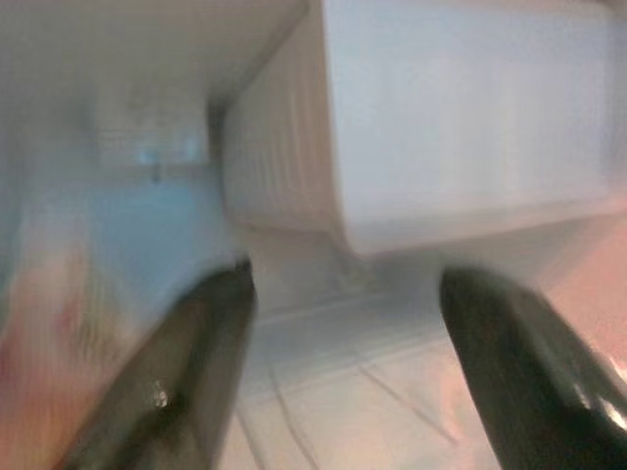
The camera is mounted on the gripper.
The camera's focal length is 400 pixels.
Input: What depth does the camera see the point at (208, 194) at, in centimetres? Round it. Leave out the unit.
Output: 37
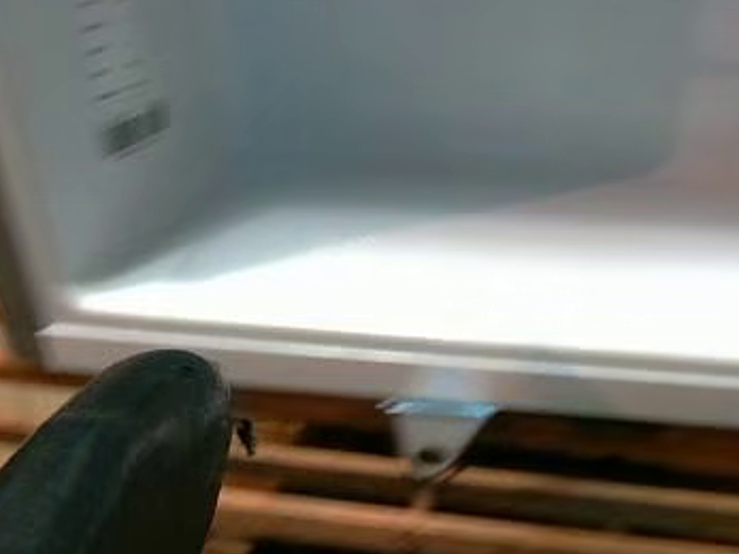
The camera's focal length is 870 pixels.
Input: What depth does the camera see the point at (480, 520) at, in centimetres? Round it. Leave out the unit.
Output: 33
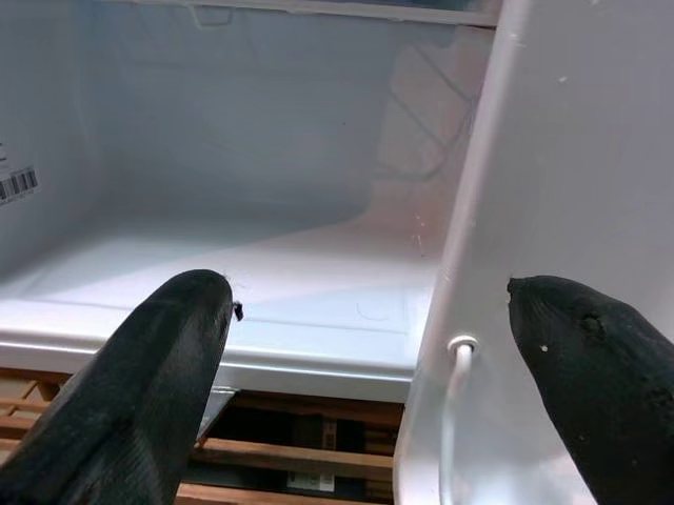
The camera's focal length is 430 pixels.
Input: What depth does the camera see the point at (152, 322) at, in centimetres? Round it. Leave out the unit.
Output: 7
